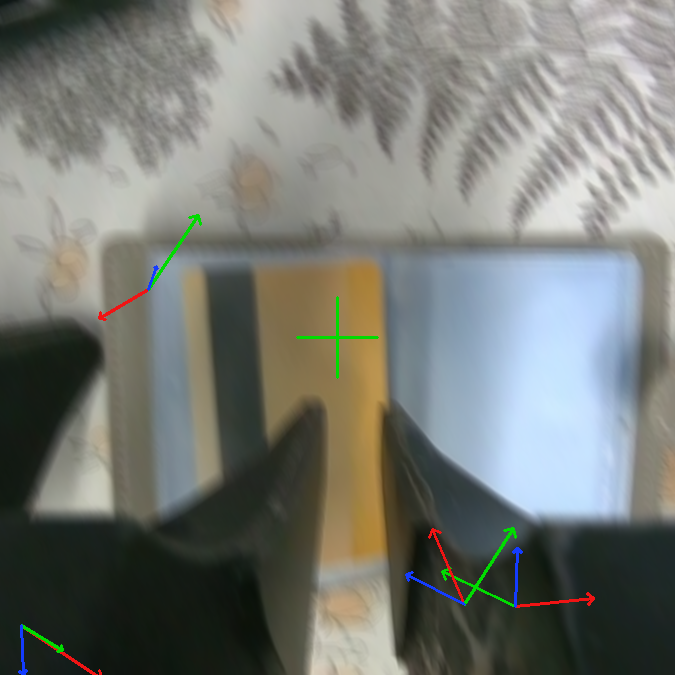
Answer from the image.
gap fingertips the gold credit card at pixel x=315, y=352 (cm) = 2.3
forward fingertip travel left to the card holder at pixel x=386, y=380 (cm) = 2.0
